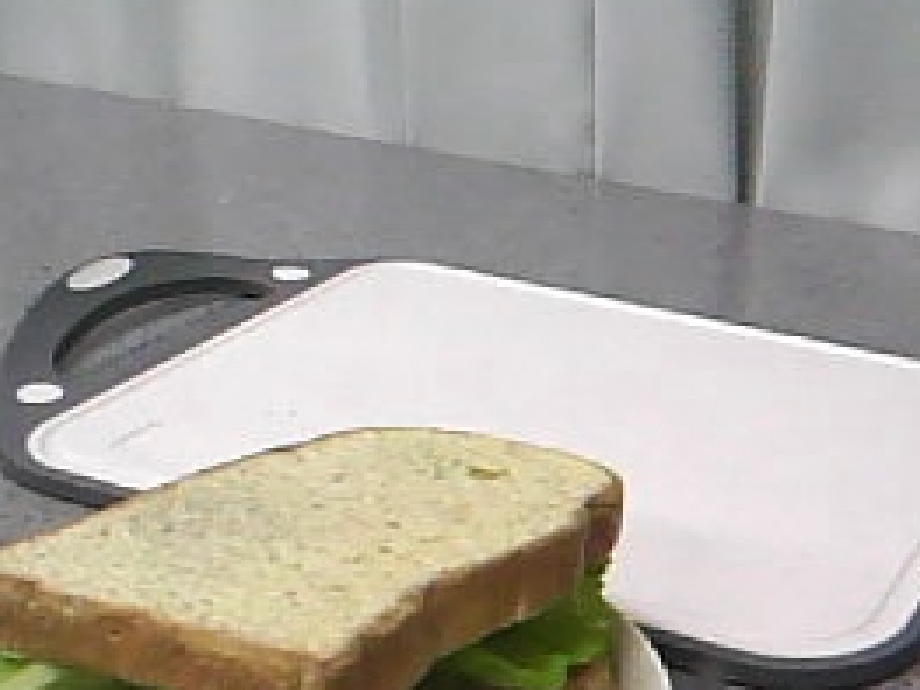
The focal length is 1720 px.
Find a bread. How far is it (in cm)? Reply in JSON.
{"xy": [285, 586], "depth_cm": 37.5}
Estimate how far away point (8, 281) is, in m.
0.733
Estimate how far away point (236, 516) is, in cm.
41.7
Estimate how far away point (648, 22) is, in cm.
87.3
